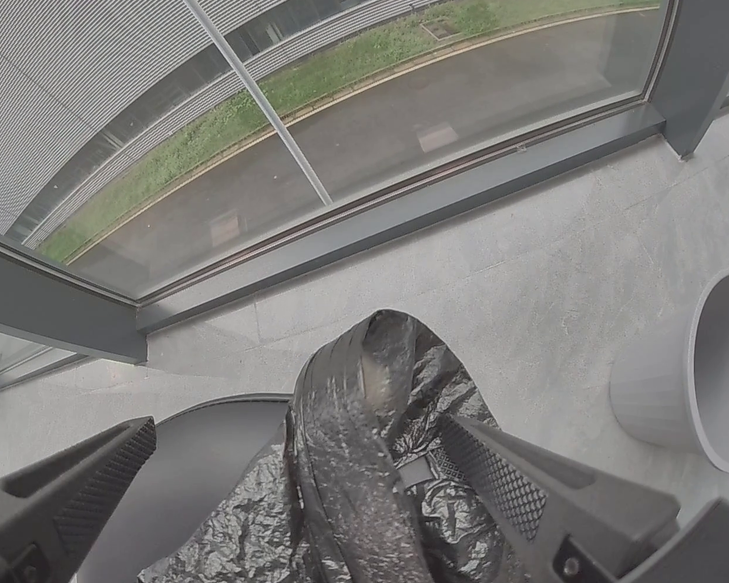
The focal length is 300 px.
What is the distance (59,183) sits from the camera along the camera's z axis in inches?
11.60

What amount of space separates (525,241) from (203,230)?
613 mm

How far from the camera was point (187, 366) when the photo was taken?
61.7 centimetres

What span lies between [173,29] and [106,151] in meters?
0.20

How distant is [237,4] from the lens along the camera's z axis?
8.85 inches

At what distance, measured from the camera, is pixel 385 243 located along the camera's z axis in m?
0.60

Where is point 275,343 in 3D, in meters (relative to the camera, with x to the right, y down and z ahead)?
(-0.177, 0.108, 0.591)

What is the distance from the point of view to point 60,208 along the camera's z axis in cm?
32.9

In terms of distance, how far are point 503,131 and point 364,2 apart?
0.39 m

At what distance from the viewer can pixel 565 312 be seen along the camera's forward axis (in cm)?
49.8

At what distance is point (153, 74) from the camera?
249 mm

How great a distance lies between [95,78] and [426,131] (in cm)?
50.8

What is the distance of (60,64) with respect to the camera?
0.17m

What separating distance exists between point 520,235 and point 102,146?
0.70 meters

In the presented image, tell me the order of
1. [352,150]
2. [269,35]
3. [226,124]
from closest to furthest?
[269,35]
[226,124]
[352,150]

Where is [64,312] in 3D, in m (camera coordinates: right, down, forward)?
(-0.613, 0.056, 0.440)

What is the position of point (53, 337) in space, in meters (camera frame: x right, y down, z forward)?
(-0.613, 0.108, 0.409)

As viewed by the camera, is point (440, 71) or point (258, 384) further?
point (258, 384)

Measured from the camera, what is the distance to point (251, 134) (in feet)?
1.27

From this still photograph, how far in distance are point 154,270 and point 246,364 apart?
30.1 cm

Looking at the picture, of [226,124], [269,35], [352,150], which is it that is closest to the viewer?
[269,35]

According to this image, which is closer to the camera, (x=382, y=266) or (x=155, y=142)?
(x=155, y=142)

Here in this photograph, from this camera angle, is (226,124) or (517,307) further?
(517,307)
